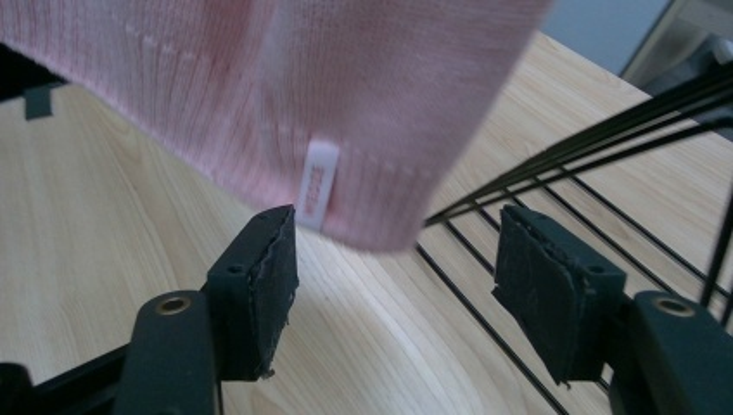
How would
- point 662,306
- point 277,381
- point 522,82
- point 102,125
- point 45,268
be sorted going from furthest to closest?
point 522,82
point 102,125
point 45,268
point 277,381
point 662,306

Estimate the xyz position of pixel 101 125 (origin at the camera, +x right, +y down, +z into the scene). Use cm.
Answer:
(-23.8, -7.3, 33.5)

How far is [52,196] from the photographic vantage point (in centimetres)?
28.6

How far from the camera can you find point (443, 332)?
0.24 metres

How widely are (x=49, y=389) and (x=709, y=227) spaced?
40.2 centimetres

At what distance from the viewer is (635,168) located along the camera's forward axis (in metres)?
0.33

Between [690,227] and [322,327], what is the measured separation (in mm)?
297

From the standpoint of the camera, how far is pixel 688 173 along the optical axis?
0.33 m

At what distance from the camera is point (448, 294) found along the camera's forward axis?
0.832ft

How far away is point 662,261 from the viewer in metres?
0.27

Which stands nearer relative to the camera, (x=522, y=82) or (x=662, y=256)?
(x=662, y=256)

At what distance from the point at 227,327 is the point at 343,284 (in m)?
0.19

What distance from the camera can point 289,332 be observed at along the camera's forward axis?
233 mm

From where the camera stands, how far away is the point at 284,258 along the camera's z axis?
0.09 metres

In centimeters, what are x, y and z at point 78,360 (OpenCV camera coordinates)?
(-16.7, 8.9, 21.7)

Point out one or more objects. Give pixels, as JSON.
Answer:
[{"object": "small white label", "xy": [318, 184]}]

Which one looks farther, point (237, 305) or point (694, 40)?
point (694, 40)

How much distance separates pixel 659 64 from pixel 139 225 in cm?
169.6
